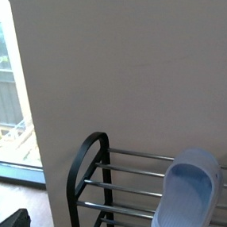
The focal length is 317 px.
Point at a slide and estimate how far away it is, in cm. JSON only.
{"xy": [186, 197], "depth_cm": 54.1}
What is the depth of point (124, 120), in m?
0.689
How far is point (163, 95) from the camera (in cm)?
63.7
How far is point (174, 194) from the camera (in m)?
0.539
